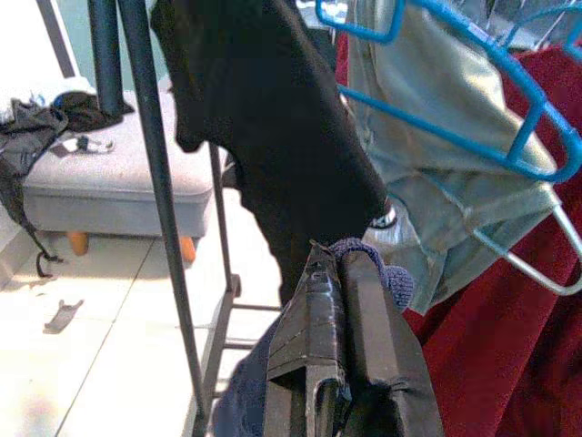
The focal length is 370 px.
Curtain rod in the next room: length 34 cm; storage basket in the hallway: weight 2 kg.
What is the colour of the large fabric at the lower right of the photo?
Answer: Dark red
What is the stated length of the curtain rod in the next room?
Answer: 34 cm
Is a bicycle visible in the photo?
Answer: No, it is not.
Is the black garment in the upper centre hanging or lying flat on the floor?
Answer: Hanging
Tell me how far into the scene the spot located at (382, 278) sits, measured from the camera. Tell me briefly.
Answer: The spot located at (382, 278) is at a depth of 3.3in.
